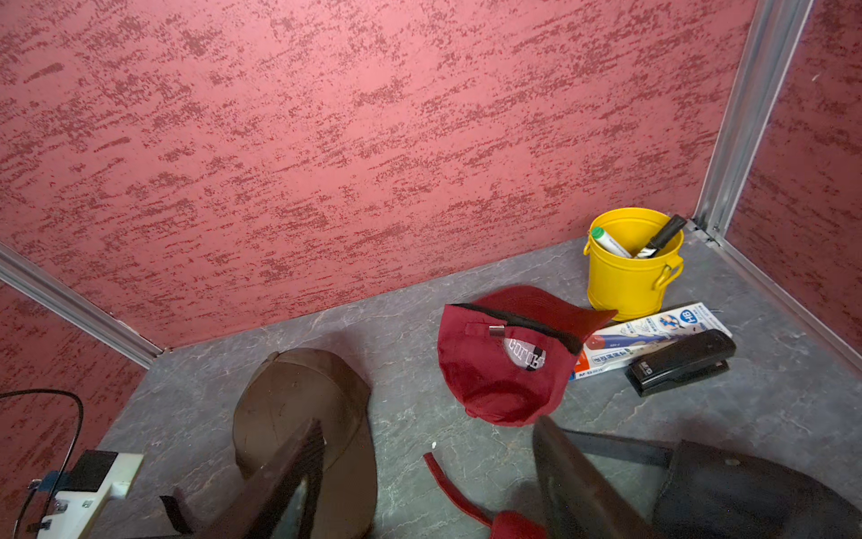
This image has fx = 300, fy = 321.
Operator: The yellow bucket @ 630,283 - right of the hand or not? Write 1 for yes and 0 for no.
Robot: 1
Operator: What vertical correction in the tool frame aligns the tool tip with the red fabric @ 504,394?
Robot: 20.5 cm down
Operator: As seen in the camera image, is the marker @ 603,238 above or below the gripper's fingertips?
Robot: Above
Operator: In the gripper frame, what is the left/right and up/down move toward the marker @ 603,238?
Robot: 22.0 cm to the right and 5.5 cm down
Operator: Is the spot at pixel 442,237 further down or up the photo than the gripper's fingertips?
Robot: Up
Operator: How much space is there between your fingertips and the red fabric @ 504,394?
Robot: About 30.0 cm
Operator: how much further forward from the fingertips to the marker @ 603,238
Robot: About 29.3 cm
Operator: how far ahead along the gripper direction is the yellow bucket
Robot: About 26.3 cm
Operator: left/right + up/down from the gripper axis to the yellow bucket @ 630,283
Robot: 24.9 cm to the right and 9.9 cm down
